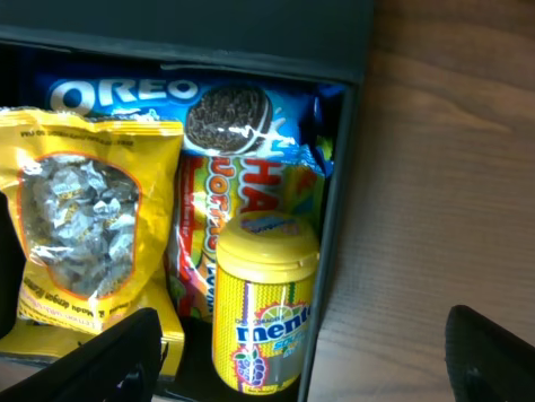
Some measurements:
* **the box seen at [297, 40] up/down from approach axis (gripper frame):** 69mm up.
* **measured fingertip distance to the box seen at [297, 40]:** 103mm.
